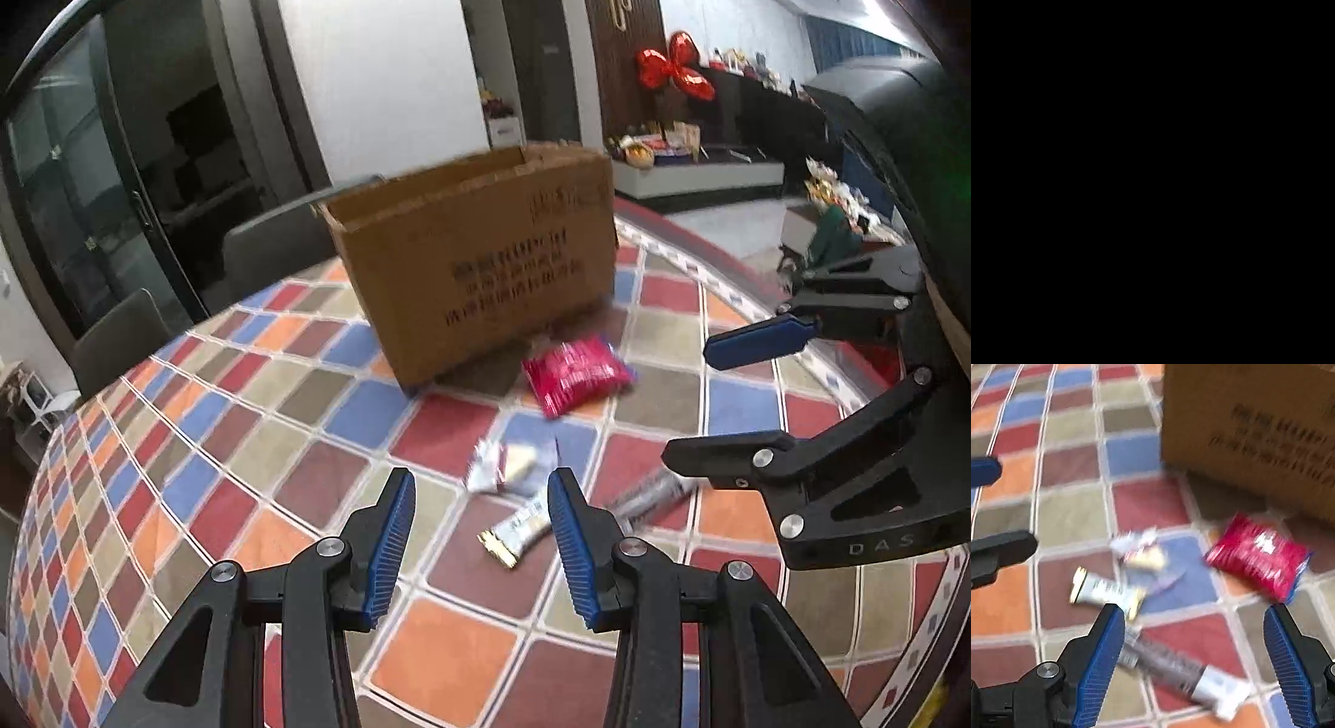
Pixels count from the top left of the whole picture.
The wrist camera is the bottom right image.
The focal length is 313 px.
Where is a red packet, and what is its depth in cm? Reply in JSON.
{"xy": [1256, 556], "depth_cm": 24.0}
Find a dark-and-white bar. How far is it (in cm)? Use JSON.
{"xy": [1185, 670], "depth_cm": 19.0}
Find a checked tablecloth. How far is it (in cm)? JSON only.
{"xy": [1028, 460], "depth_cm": 32.1}
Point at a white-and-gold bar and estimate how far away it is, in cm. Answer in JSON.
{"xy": [1104, 593], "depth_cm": 22.5}
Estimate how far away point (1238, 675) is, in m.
0.203
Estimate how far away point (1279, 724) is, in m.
0.182
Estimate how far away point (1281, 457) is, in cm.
25.1
